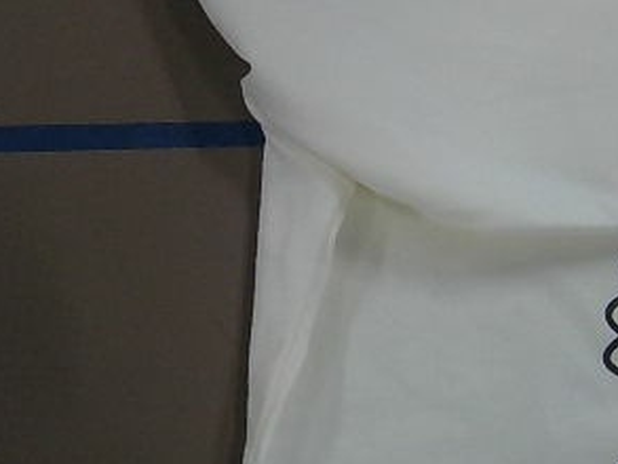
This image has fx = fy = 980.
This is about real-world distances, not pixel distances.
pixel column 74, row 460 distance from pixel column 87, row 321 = 5 centimeters
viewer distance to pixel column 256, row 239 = 35 centimeters
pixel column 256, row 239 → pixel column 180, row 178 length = 4 centimeters
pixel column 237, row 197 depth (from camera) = 36 centimeters
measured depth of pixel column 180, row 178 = 35 centimeters
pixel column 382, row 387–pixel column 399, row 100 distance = 11 centimeters
